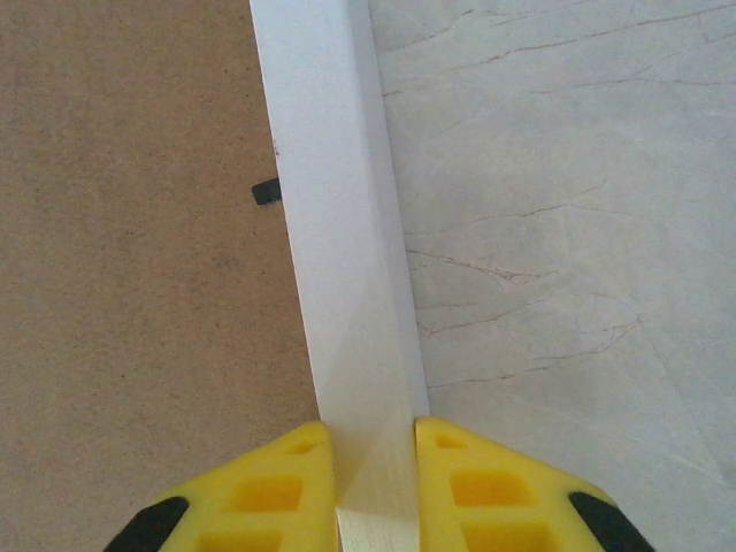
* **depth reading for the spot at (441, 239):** 10.5 centimetres.
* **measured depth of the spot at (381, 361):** 8.9 centimetres.
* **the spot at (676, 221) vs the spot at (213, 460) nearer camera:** The spot at (676, 221).
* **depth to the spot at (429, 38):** 10.0 centimetres.
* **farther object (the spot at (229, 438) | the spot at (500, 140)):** The spot at (229, 438).
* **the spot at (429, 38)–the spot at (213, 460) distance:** 12.3 centimetres.
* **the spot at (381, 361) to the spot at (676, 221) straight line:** 6.8 centimetres.
